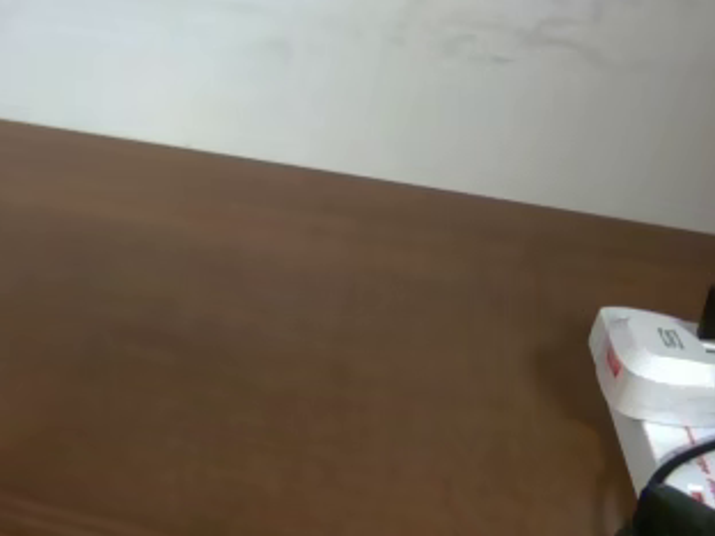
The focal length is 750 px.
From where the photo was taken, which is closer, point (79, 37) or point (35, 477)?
point (35, 477)

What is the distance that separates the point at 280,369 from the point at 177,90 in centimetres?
30.9

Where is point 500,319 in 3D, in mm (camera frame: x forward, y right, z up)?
(479, 88, -32)

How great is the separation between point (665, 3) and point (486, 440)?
365 millimetres

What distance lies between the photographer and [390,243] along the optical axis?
54.1 centimetres

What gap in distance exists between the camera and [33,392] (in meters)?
0.348

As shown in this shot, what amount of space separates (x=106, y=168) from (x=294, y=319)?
235 millimetres

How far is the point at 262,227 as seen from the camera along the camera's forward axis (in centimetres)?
53.0

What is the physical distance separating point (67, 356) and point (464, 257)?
28.5cm

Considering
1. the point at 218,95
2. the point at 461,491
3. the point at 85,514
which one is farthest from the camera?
the point at 218,95

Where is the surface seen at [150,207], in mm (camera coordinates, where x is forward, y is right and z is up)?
(530, -152, 44)

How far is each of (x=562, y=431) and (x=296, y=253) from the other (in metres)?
0.207

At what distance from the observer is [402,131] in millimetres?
615

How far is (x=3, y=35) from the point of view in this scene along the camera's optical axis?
586 millimetres

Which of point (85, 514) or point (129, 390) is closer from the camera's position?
point (85, 514)

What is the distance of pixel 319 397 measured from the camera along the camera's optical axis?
383mm

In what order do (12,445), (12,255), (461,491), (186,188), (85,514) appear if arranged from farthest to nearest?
(186,188)
(12,255)
(461,491)
(12,445)
(85,514)

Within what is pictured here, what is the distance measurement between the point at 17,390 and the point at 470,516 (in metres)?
0.219

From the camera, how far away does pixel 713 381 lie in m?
0.359

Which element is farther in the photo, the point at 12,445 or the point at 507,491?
the point at 507,491

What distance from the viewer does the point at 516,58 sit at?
58.0 centimetres

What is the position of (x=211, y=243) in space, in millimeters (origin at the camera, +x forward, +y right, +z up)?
(499, -100, 16)

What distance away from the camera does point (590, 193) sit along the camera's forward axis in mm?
635
